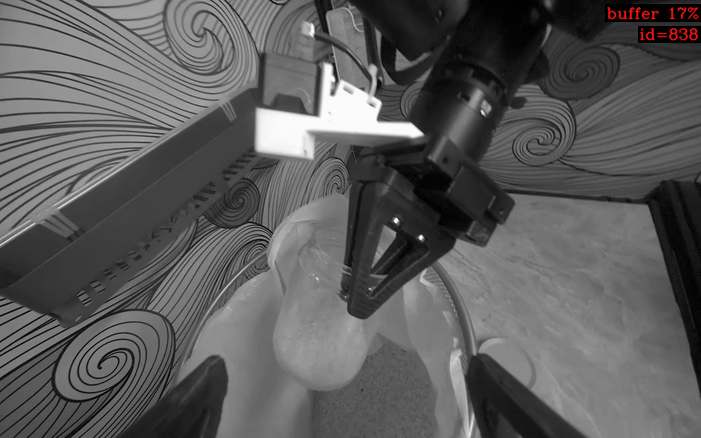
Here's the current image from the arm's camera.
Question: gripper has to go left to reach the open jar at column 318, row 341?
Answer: yes

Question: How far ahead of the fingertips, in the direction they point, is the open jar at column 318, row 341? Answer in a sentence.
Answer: Depth-wise, along the approach, the open jar at column 318, row 341 lies in front of the fingers by 2.9 inches.

